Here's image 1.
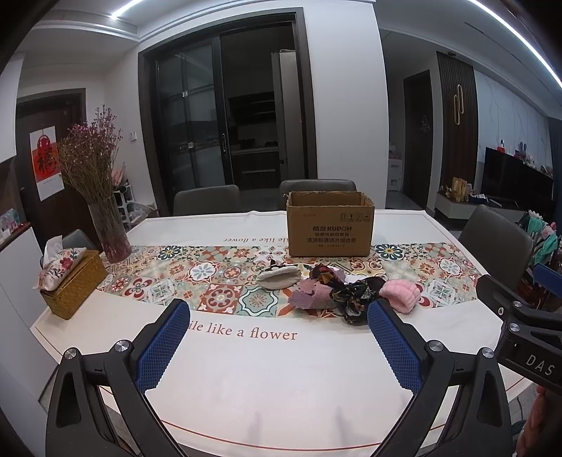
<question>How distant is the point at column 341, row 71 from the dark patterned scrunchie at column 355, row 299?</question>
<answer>166 centimetres.</answer>
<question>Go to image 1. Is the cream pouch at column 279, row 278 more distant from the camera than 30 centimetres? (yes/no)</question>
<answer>Yes.</answer>
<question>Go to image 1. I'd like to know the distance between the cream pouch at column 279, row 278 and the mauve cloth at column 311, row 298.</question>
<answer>12 centimetres.</answer>
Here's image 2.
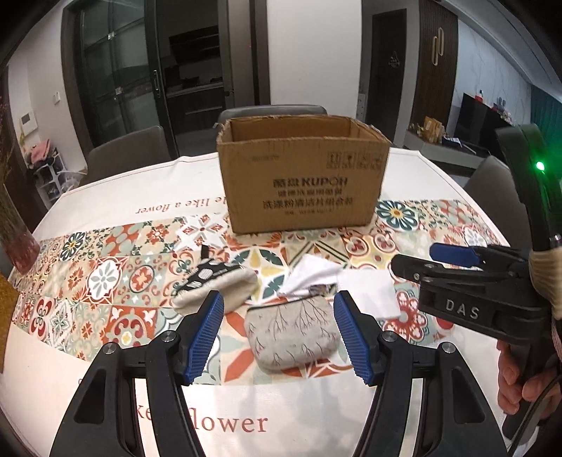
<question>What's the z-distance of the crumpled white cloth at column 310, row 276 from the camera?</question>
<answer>27 centimetres.</answer>
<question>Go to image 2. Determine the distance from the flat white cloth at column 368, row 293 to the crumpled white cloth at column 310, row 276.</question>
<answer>8 centimetres.</answer>
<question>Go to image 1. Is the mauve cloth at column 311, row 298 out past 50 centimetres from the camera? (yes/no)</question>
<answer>No.</answer>
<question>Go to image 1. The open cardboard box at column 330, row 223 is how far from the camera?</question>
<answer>56 centimetres.</answer>
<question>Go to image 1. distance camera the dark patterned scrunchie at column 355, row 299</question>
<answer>39 centimetres.</answer>
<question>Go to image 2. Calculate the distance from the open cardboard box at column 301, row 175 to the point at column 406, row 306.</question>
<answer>23 centimetres.</answer>
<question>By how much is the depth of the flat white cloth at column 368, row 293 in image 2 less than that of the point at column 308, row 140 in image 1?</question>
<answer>128 centimetres.</answer>
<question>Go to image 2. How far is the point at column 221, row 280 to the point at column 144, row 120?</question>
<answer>167 centimetres.</answer>
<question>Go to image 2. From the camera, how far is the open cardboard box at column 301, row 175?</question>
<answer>27 centimetres.</answer>
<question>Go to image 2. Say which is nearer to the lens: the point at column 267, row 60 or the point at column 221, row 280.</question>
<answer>The point at column 221, row 280.</answer>
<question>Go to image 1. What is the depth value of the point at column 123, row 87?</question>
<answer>134 centimetres.</answer>
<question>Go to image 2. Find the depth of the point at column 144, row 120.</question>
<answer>122 centimetres.</answer>
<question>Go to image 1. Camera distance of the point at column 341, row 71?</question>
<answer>123 centimetres.</answer>
